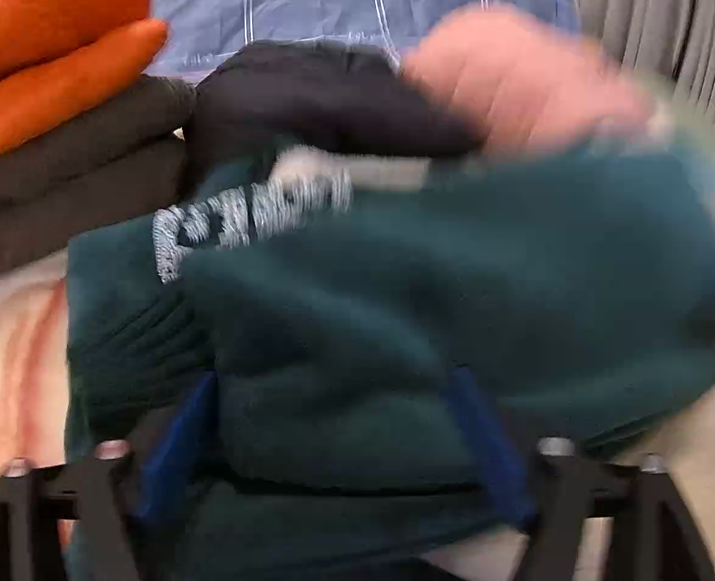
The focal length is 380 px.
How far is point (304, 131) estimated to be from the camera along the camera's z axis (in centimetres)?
23.3

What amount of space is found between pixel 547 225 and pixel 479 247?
1.36 inches

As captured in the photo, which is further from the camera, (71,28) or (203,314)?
(71,28)

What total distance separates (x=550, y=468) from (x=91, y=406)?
0.143 meters

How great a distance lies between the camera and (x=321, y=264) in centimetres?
12.5

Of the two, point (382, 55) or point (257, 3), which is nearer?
point (382, 55)

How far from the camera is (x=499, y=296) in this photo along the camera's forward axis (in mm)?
124

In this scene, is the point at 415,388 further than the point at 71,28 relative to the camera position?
No

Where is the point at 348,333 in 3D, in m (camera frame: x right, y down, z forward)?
(-0.003, 0.013, 0.111)

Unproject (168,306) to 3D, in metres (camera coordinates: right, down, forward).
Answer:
(-0.068, 0.006, 0.124)

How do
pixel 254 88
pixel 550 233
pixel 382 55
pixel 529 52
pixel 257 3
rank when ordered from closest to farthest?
1. pixel 550 233
2. pixel 254 88
3. pixel 529 52
4. pixel 382 55
5. pixel 257 3

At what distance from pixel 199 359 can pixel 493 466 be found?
97 mm

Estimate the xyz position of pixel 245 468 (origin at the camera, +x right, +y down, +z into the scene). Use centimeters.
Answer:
(-3.4, 5.5, 10.2)

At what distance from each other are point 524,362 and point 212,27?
86.0 cm

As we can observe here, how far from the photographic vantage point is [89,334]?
113 mm

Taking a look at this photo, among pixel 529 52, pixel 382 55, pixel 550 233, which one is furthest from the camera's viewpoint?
pixel 382 55

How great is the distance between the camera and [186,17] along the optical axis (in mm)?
599

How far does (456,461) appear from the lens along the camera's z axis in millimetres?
99

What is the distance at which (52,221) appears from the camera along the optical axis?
0.214 meters

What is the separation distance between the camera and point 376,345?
11.1 cm

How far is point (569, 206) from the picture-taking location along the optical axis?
0.136 meters

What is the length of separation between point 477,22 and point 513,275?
1.393 ft

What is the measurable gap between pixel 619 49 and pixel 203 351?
1.581 m
